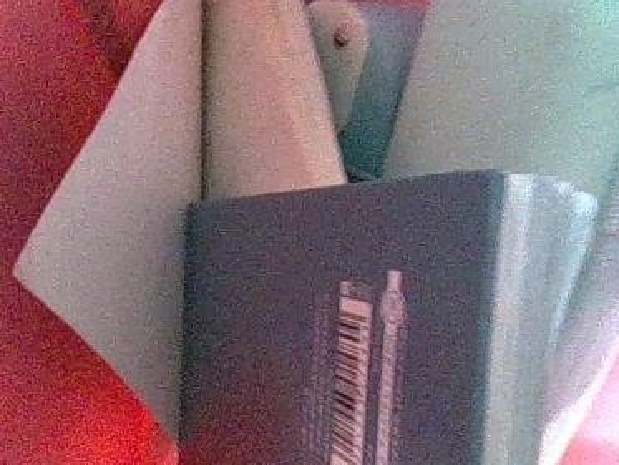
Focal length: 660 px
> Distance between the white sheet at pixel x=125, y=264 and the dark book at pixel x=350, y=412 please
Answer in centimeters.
It's about 9.8 cm.
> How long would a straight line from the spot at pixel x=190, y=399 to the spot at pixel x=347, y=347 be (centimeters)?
My estimate is 9.6 cm.
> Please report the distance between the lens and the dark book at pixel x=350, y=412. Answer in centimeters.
Estimated at 11.2 cm.
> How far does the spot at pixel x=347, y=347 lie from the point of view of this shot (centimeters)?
The camera is 11.4 cm from the spot at pixel x=347, y=347.
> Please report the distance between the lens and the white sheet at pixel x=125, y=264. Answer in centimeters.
About 18.6 cm.
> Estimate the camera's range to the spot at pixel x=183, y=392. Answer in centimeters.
Looks like 20.0 cm.
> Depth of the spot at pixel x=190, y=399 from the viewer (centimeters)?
I'd estimate 19.4 cm.
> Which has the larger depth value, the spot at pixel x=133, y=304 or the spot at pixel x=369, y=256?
That's the spot at pixel x=133, y=304.
